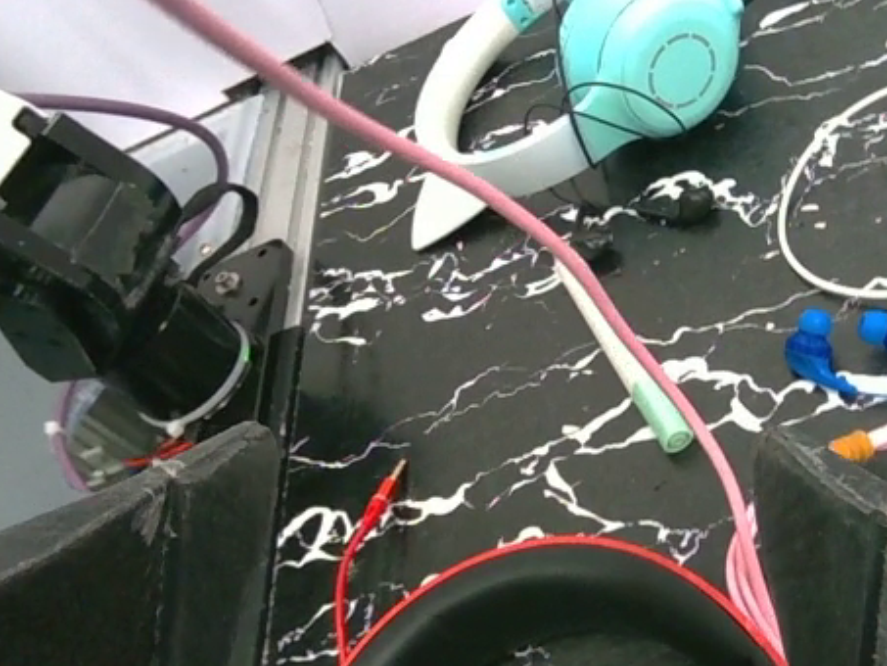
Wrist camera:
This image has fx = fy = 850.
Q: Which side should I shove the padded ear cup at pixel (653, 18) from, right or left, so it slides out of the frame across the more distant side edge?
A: right
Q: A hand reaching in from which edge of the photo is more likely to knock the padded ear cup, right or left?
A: right
